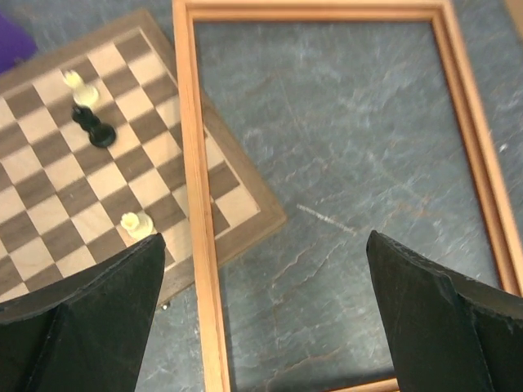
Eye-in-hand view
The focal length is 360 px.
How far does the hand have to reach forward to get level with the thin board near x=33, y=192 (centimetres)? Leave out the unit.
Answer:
13.7
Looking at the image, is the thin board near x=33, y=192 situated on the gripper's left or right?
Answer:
left
